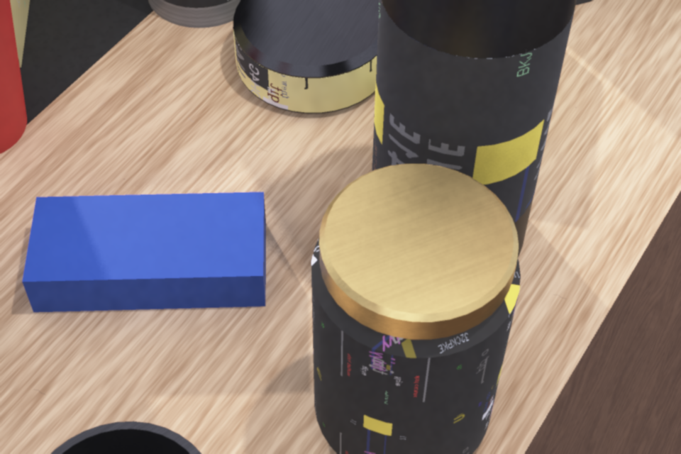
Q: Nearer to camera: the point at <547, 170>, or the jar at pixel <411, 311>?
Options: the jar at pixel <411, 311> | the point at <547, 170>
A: the jar at pixel <411, 311>
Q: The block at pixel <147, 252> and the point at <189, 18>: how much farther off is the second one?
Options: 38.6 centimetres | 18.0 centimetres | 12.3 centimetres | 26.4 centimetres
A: 12.3 centimetres
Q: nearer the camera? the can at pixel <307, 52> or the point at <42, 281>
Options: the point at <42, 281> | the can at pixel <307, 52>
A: the point at <42, 281>
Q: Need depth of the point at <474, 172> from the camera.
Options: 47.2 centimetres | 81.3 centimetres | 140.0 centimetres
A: 47.2 centimetres
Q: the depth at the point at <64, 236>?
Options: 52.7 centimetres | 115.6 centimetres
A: 52.7 centimetres
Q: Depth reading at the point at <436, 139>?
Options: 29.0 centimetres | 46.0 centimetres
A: 46.0 centimetres
